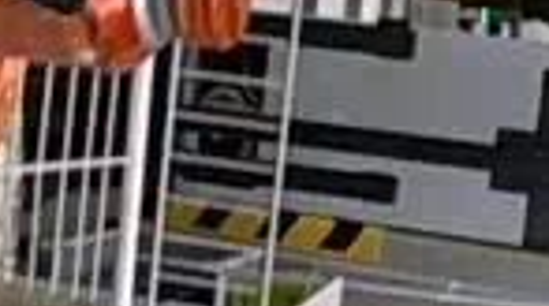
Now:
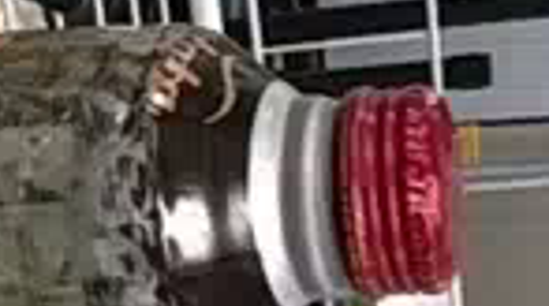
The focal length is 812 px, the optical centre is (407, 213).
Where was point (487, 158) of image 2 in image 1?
[386, 262]
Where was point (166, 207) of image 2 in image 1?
out of view
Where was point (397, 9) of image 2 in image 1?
[323, 130]
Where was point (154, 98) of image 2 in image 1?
out of view
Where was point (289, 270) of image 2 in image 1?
out of view
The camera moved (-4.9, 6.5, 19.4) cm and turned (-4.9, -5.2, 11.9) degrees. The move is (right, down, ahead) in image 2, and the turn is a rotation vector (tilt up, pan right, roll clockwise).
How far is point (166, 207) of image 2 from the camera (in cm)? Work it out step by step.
Same point in image 1: out of view, so can't triangulate
Depth ≈ 12.0 cm
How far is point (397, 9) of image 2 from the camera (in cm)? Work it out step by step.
Same point in image 1: (323, 130)
Lens distortion: small
With the camera's turn undone = (323, 130) rotated by (4.9, 5.2, -11.9) degrees = (373, 72)
Shift in y = 72 - 9 = 63 px
Pixels from centre = 72 - 213 = -141 px
Depth = (focal length × move down - pixels from centre × move ahead) / shift = (812 × 6.5 - (-141) × 19.4) / 63 = (5278 - (-2735.4)) / 63 = 8013.4 / 63 = 127.2 cm
